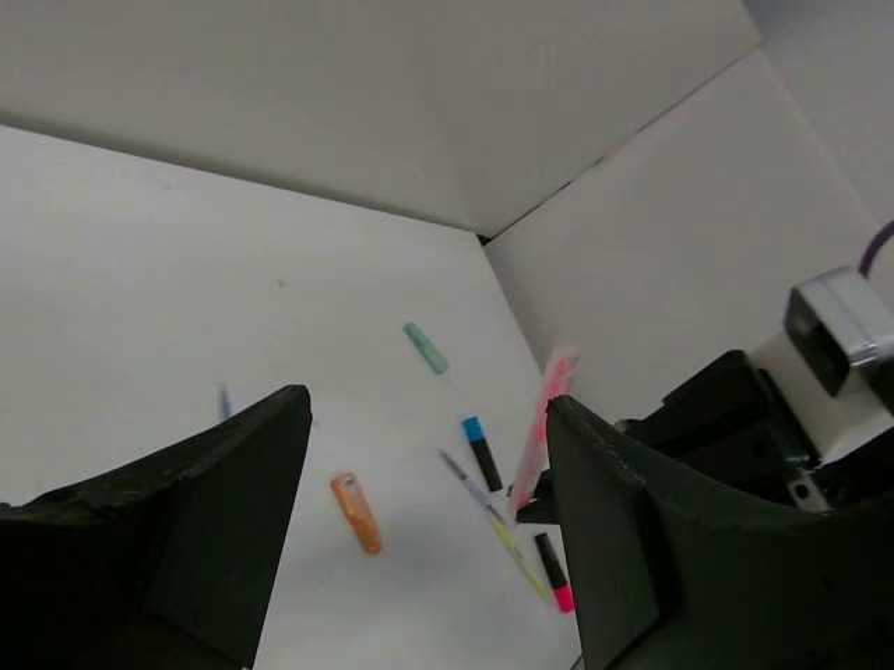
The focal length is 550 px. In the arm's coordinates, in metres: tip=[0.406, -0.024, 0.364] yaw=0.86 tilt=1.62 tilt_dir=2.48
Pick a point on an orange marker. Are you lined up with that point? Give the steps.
Orange marker: pixel (345, 487)
Where the gripper would land if lowered straight down: (26, 647)
Gap right in the picture ≈ 0.201 m
Gap up in the picture ≈ 0.180 m
Picture right, in the arm's axes = (cos(yaw), sin(yaw)) = (cos(0.86), sin(0.86)) = (0.652, 0.758)
Picture up, in the arm's axes = (-sin(yaw), cos(yaw)) = (-0.758, 0.652)
Move = gap right × picture right + gap up × picture up = 0.201 × (0.652, 0.758) + 0.180 × (-0.758, 0.652) = (-0.005, 0.270) m
New position = tip + move = (0.406, -0.024) + (-0.005, 0.270) = (0.401, 0.246) m
Distance to move = √((-0.005)² + 0.270²) = 0.270 m
Lined up (within 0.02 m)? 0.270 ≥ 0.02, so no
